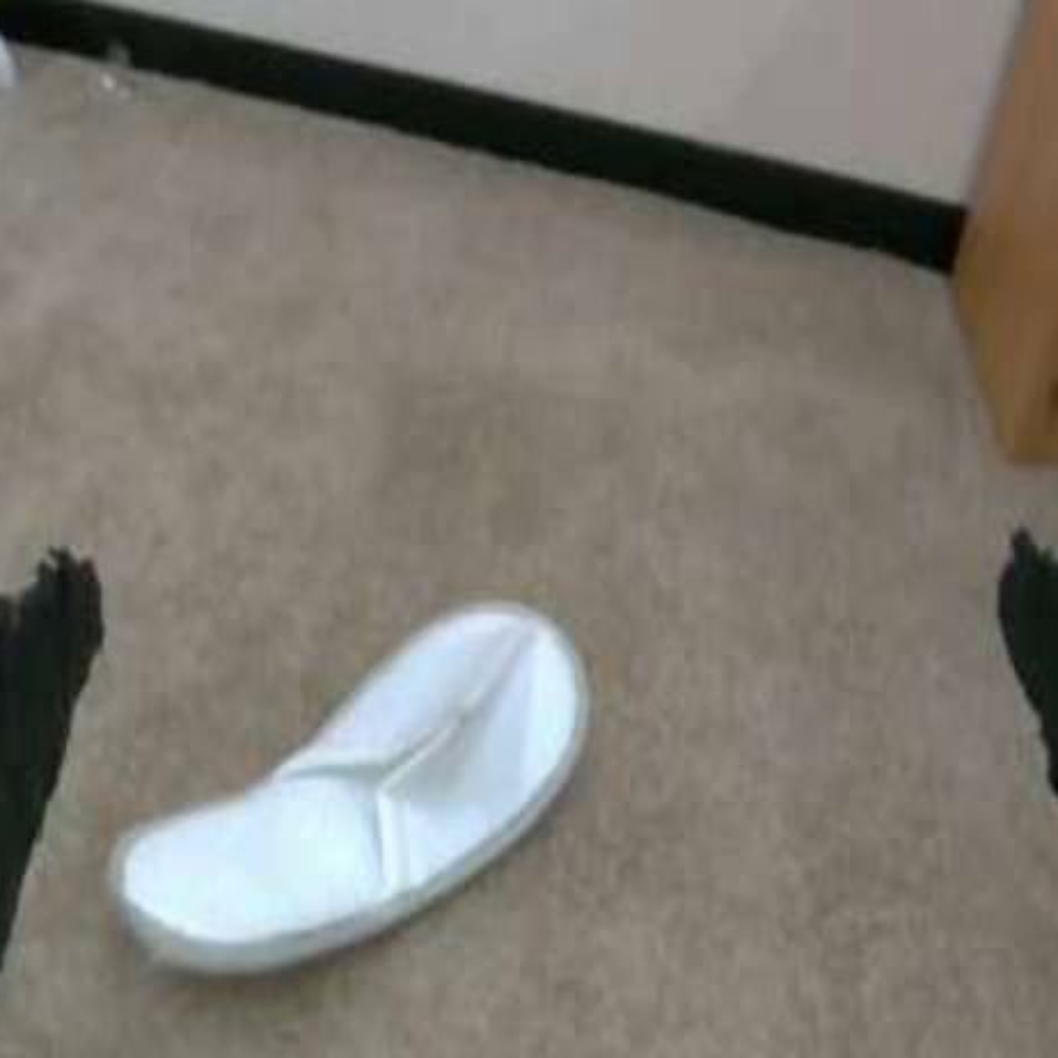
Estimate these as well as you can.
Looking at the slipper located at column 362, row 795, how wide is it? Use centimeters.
9.2cm.

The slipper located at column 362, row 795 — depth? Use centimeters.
52.4cm.

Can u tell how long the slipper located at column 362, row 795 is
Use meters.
0.251m.

